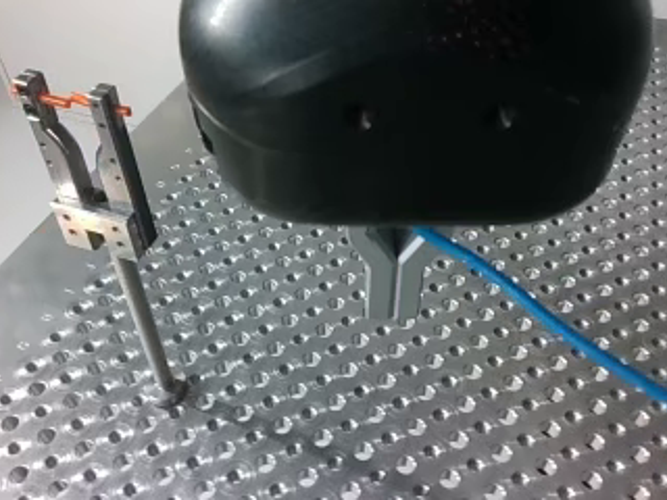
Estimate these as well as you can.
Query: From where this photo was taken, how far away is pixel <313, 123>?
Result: 0.082 metres.
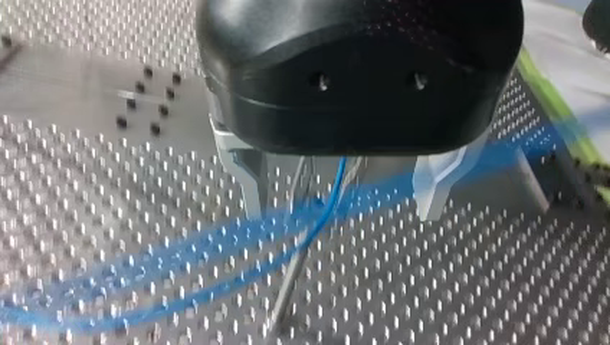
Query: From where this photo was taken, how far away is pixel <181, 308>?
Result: 0.301 metres.
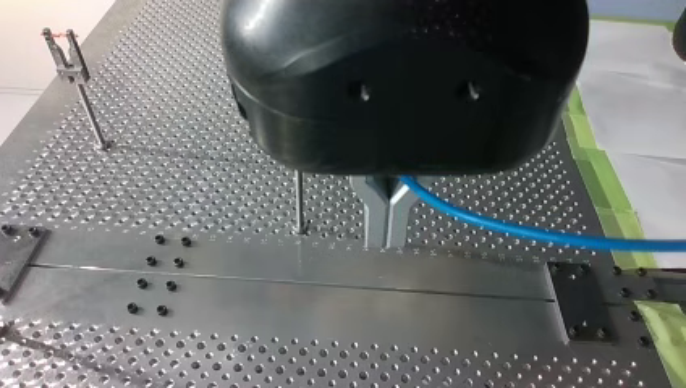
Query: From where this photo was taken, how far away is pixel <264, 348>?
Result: 0.491 metres.
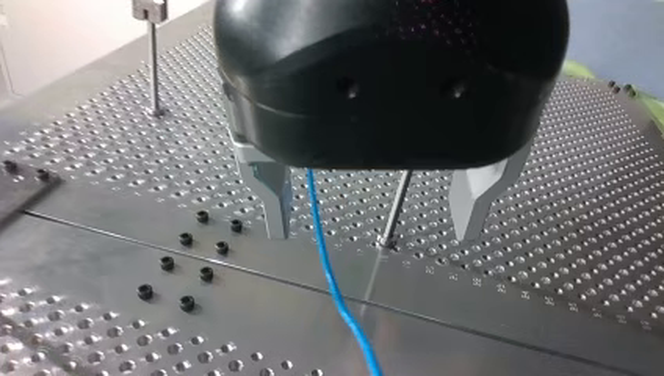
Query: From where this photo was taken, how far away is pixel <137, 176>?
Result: 0.437 metres.
